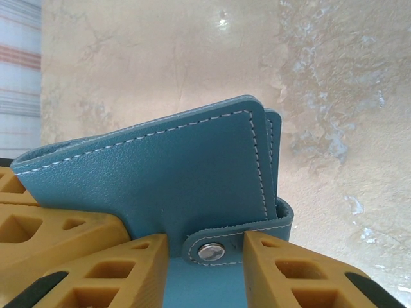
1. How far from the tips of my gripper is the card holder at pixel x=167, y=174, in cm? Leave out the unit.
3.6
